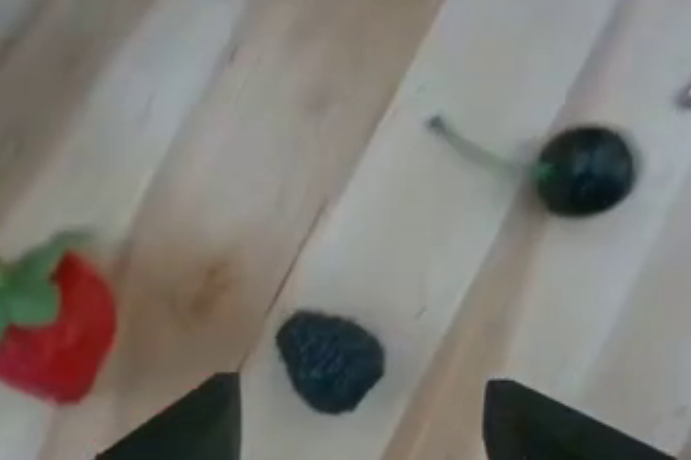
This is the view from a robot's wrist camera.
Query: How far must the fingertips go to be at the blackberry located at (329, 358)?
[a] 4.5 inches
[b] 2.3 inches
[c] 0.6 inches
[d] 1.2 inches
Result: b
